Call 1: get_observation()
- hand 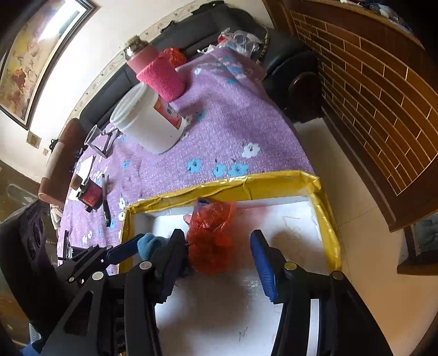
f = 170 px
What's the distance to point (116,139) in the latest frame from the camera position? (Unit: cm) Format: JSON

{"estimate_cm": 43.6}

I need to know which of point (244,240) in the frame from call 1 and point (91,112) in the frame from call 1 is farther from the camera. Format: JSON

{"estimate": "point (91,112) in the frame from call 1"}

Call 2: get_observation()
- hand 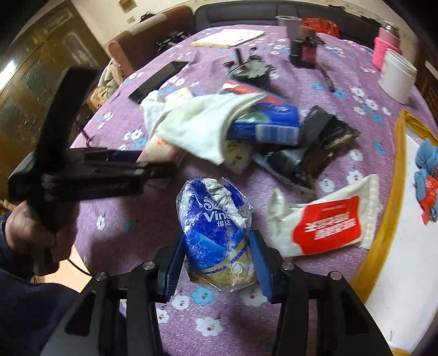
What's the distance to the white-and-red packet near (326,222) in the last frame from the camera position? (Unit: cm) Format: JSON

{"estimate_cm": 10.8}

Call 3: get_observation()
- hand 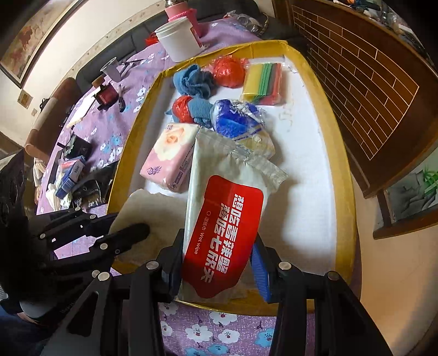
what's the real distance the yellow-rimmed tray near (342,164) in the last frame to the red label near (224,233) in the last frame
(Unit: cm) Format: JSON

{"estimate_cm": 10.1}

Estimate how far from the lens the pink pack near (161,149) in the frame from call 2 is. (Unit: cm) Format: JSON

{"estimate_cm": 19.3}

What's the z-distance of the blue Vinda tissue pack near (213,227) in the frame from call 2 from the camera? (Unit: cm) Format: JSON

{"estimate_cm": 10.7}

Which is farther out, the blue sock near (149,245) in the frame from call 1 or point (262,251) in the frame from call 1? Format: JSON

{"estimate": "blue sock near (149,245) in the frame from call 1"}

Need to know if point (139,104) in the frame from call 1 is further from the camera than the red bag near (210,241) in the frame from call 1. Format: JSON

{"estimate": true}

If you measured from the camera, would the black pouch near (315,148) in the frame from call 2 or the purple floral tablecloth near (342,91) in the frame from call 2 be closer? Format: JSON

{"estimate": "black pouch"}

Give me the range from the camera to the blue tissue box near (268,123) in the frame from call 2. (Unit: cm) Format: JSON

{"estimate_cm": 12.8}

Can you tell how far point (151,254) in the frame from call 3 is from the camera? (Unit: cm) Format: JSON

{"estimate_cm": 14.2}

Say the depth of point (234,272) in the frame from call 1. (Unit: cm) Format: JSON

{"estimate_cm": 14.5}

